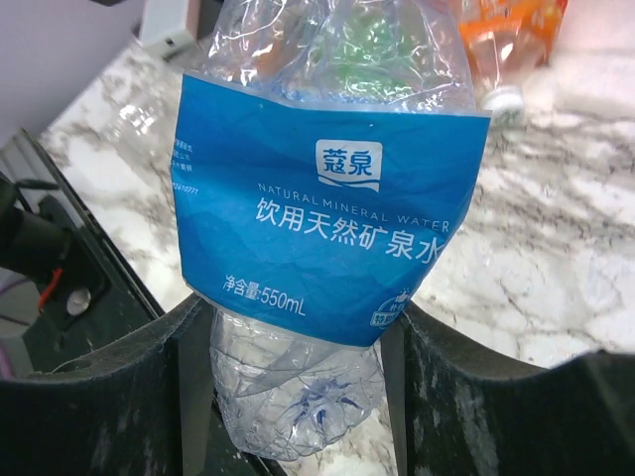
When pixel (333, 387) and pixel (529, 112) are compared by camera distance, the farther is pixel (529, 112).
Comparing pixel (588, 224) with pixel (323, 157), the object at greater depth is pixel (588, 224).
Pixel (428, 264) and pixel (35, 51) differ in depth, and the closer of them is pixel (428, 264).
